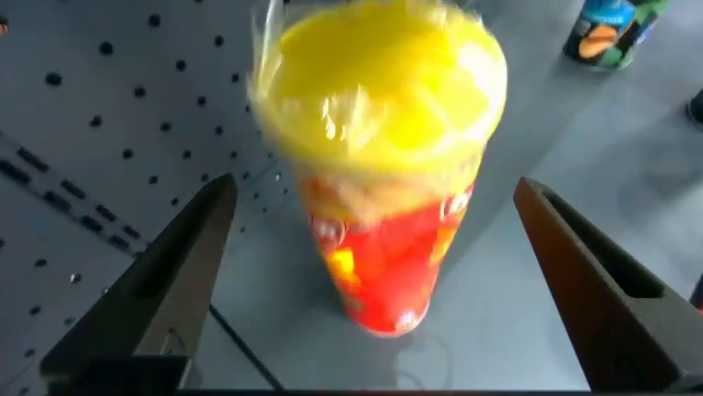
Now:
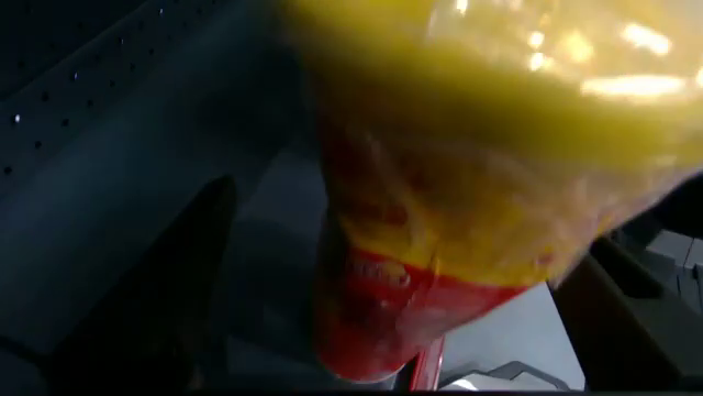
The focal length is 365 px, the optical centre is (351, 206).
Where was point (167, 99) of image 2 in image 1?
hidden
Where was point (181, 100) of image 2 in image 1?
hidden
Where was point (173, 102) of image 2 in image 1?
hidden
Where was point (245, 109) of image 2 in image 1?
hidden
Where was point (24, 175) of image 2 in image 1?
[272, 215]
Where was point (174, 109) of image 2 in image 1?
hidden
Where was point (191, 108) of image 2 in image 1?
hidden
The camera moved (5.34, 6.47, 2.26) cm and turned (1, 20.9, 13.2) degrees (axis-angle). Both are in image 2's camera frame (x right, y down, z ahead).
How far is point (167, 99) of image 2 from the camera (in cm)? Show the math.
In image 1: hidden, so can't triangulate
Depth ≈ 31.3 cm
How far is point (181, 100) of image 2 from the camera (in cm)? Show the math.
In image 1: hidden, so can't triangulate
Depth ≈ 31.4 cm
